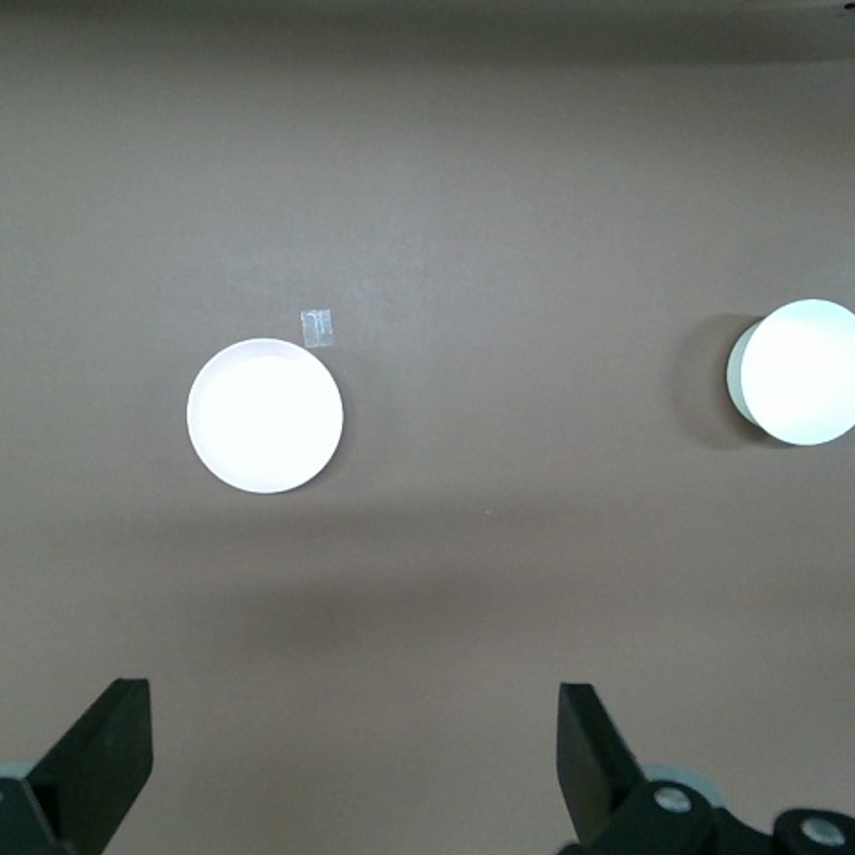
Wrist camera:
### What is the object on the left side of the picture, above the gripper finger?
A round white object

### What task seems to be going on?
Unclear; perhaps about to pick something up

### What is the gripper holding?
Nothing

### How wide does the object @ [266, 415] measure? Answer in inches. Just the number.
4.8

